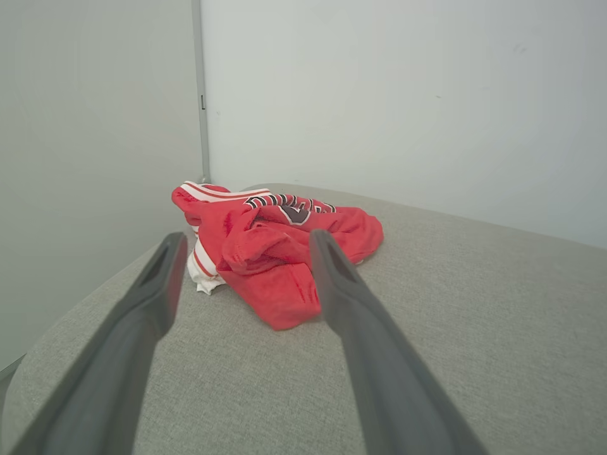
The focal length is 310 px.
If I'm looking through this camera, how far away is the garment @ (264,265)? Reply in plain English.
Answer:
In this image, the depth of the garment @ (264,265) is roughly 28.6 cm.
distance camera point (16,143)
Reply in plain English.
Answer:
The distance between the lens and point (16,143) is 42.9 cm.
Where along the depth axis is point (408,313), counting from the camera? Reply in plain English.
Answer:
In camera coordinates, point (408,313) has a depth of 30.1 cm.
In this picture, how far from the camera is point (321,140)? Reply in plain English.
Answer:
Point (321,140) sits 74.0 cm from the camera.
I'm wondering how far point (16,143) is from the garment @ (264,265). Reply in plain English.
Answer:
The garment @ (264,265) and point (16,143) are 48.1 cm apart.
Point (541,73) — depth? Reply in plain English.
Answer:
Point (541,73) lies at roughly 55.6 cm from the camera.
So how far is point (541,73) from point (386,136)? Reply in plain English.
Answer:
The direct distance between point (541,73) and point (386,136) works out to 27.5 cm.
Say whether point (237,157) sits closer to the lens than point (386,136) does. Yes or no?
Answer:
No.
